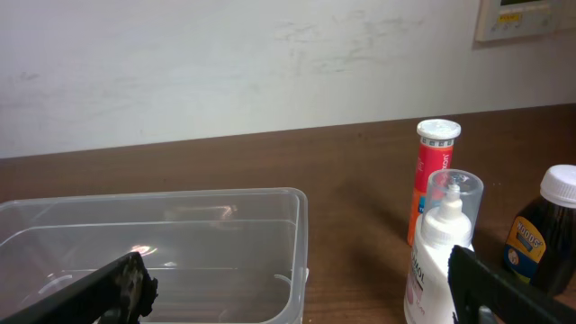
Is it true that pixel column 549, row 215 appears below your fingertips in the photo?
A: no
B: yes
A
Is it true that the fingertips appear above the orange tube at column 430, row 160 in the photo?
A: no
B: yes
A
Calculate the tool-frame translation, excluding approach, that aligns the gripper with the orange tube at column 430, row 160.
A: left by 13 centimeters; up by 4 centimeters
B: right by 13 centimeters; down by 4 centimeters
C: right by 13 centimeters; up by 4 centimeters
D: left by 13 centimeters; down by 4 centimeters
B
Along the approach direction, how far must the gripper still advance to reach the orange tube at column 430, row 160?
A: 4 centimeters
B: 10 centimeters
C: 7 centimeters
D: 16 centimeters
D
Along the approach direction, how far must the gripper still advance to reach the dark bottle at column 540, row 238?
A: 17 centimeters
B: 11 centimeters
B
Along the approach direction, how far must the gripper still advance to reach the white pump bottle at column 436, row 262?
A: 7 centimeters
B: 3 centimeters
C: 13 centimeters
A
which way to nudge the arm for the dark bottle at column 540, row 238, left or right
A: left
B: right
B
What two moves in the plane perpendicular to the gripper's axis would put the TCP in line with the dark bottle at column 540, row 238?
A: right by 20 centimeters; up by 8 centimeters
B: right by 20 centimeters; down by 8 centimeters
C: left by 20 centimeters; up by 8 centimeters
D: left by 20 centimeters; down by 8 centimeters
B
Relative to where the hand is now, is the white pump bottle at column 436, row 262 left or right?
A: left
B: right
B
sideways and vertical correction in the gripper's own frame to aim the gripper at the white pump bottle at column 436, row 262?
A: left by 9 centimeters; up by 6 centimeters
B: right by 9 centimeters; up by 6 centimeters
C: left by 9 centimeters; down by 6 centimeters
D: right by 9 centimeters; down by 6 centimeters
D
